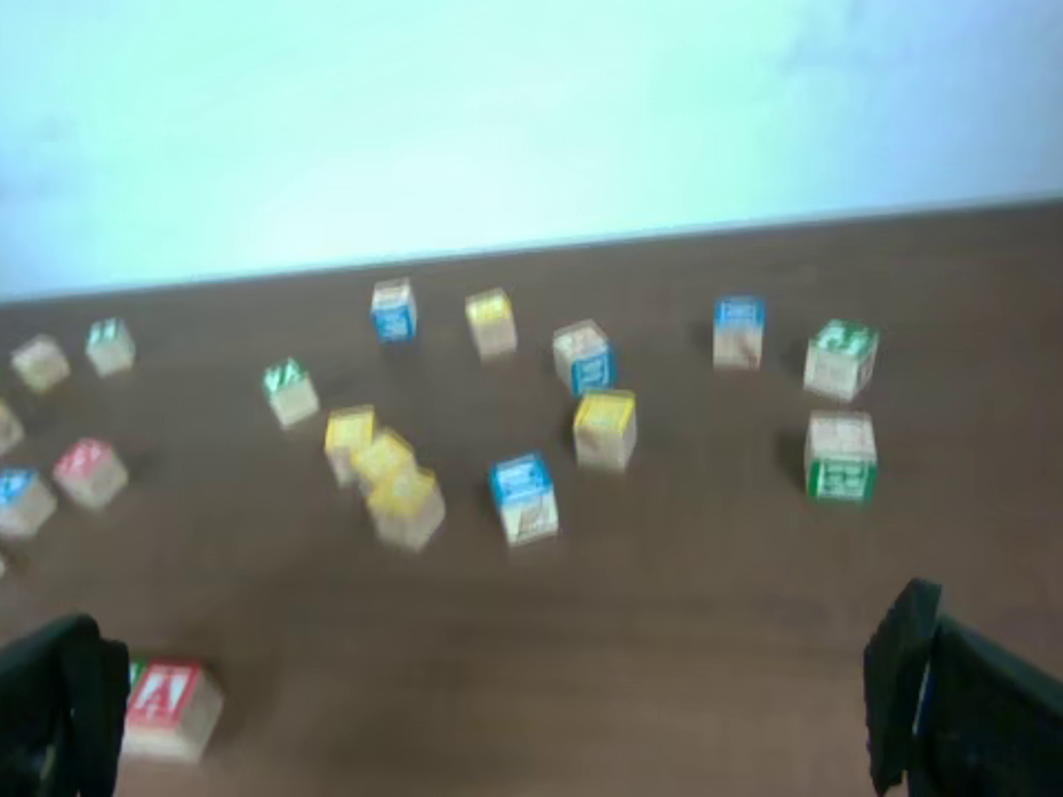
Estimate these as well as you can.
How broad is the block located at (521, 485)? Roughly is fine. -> Something like 0.03 m.
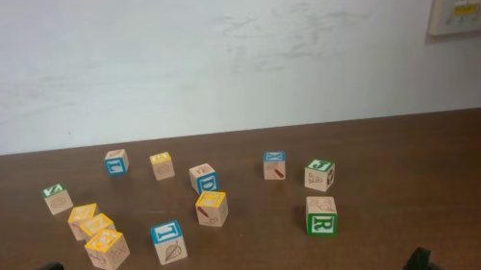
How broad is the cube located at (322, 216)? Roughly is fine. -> Something like 0.03 m.
